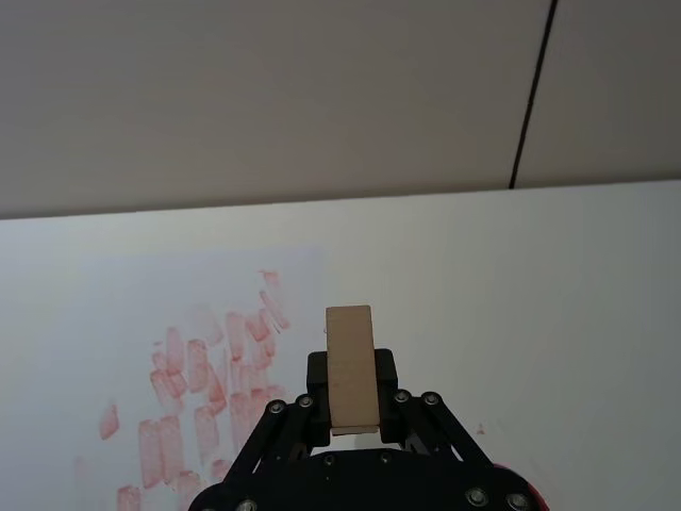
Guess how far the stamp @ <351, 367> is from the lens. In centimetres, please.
16.2
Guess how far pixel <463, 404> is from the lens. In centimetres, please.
26.0
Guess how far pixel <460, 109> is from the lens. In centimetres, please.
32.3
